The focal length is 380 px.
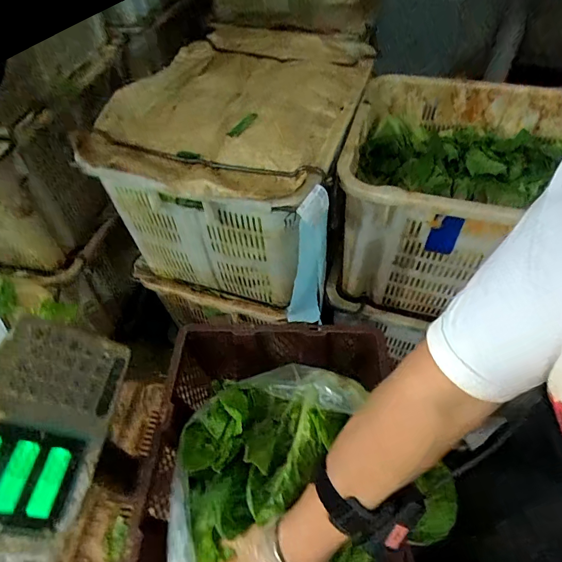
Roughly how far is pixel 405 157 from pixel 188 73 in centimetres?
57.1

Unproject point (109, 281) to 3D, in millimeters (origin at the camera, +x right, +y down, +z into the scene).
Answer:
(-512, 2, 1147)

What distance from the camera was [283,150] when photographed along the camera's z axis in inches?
28.36

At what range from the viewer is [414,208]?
0.655 meters

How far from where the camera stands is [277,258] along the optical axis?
2.581 feet

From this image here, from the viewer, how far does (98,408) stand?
1.527 feet

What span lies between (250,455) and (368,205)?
457mm

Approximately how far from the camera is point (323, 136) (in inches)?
30.48

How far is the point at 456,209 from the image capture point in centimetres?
63.4

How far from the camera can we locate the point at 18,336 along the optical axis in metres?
0.460

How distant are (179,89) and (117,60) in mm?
323

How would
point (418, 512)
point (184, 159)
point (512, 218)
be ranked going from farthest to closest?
point (184, 159), point (512, 218), point (418, 512)

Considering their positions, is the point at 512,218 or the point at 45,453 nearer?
the point at 45,453

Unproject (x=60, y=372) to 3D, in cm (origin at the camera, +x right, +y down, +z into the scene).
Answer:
(-26.6, 11.0, 46.4)

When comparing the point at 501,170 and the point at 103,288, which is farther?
the point at 103,288

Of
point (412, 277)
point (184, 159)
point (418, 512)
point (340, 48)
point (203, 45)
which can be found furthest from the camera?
point (340, 48)

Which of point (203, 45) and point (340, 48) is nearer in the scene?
point (203, 45)

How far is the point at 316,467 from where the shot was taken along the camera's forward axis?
0.436 metres

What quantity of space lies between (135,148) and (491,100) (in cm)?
83.4

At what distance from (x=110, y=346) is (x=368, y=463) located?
36.5cm

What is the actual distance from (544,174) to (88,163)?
2.903 ft

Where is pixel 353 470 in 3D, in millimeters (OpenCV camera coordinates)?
(62, 163, 330)

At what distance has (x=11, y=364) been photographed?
1.434 ft
